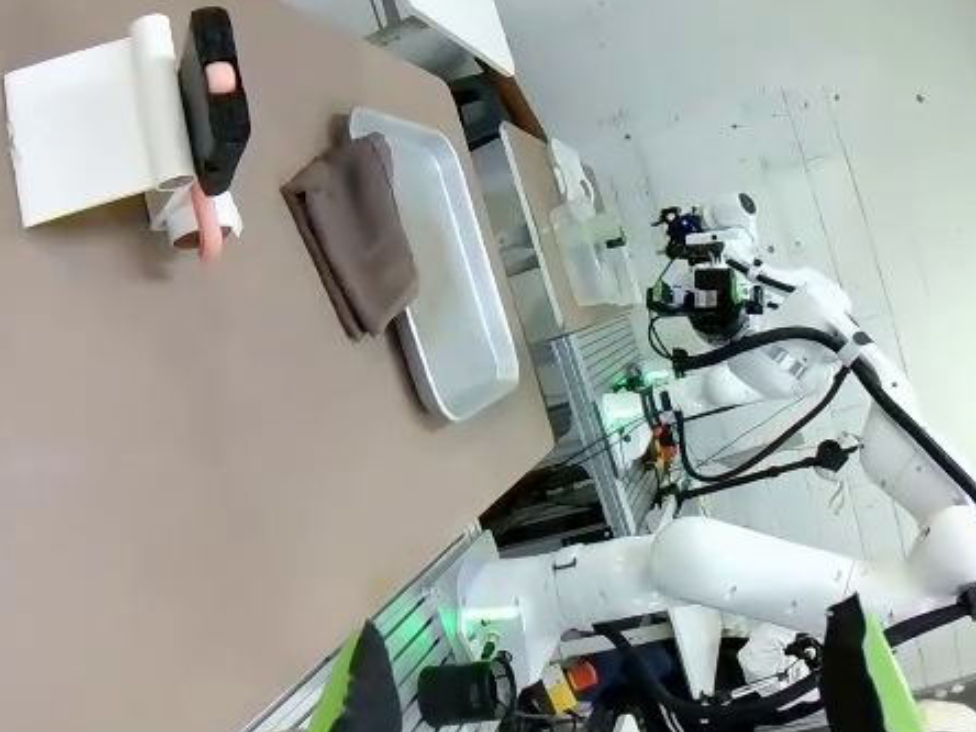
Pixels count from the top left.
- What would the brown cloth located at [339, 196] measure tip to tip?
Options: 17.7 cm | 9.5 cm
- 17.7 cm
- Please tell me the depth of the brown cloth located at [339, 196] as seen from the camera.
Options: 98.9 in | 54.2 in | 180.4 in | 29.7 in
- 29.7 in
